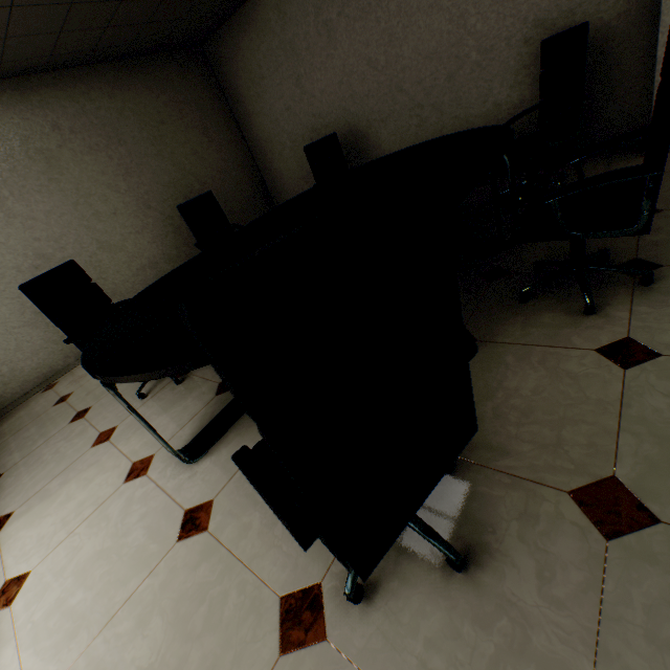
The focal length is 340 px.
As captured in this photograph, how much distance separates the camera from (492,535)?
43.6 inches

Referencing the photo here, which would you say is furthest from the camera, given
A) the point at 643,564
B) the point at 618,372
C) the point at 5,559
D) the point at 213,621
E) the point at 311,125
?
the point at 311,125

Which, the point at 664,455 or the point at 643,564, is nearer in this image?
the point at 643,564

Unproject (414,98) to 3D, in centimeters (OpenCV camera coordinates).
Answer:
(97, -291, 413)

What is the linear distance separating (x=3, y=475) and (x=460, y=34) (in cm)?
593

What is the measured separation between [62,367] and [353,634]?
4.84m

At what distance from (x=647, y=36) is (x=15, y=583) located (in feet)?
19.3

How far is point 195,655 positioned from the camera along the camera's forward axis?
1.15 meters

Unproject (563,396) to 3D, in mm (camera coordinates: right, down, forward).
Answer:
(968, 259, 1418)

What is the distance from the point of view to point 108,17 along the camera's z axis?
3492 millimetres

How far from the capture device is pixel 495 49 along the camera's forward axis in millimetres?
3441

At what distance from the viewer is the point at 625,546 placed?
0.96 meters

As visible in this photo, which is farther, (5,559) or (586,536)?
(5,559)

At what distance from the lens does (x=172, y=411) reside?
2527 millimetres

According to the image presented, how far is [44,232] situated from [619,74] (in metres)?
6.33

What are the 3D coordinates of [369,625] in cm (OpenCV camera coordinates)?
(11, 90, 104)

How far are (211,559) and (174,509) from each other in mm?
440

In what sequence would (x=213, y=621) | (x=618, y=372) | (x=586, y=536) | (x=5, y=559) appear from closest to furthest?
(x=586, y=536)
(x=213, y=621)
(x=618, y=372)
(x=5, y=559)

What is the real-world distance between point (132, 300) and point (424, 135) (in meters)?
3.96

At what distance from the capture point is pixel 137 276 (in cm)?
487

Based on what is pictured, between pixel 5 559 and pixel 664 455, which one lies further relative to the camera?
pixel 5 559

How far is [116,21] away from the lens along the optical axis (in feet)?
11.9

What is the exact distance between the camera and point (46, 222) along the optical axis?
4.08 meters
